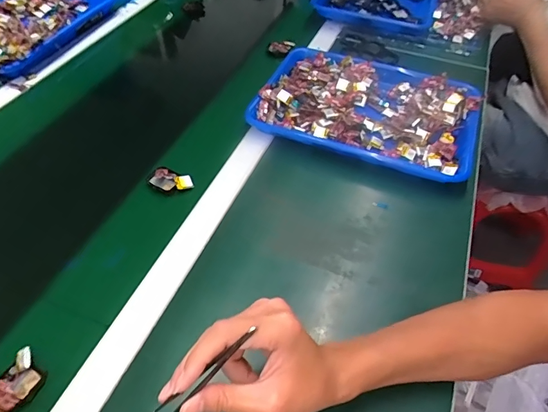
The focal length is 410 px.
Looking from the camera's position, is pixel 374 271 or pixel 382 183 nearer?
pixel 374 271

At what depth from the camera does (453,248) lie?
48.4 centimetres

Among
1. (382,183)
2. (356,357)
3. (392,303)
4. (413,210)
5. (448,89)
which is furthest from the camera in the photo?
(448,89)

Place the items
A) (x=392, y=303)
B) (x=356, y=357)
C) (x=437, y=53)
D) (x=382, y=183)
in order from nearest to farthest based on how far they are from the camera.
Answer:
(x=356, y=357) → (x=392, y=303) → (x=382, y=183) → (x=437, y=53)

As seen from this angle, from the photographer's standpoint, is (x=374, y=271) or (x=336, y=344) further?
(x=374, y=271)

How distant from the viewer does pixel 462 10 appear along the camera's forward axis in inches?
34.43

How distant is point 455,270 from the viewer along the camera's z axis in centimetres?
47.2

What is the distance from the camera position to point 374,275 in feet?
1.571

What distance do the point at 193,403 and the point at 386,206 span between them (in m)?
0.354

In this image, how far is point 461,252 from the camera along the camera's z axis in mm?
481

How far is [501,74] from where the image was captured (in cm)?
98.0

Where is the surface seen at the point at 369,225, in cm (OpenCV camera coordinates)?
(12.0, 2.5, 52.1)

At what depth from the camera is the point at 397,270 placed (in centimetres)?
48.0

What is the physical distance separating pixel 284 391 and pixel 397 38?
75.1cm

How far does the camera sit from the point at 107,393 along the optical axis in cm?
37.8

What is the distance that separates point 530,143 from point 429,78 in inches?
13.66

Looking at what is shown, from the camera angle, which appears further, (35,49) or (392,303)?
(35,49)

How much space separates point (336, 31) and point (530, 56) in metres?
0.390

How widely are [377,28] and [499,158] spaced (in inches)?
15.24

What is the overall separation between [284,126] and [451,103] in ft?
0.897

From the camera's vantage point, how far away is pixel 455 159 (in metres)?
0.582

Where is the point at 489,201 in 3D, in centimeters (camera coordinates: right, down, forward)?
(54.1, -1.2, 104.0)

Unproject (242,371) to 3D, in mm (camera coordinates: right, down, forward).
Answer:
(-25, 130, 326)
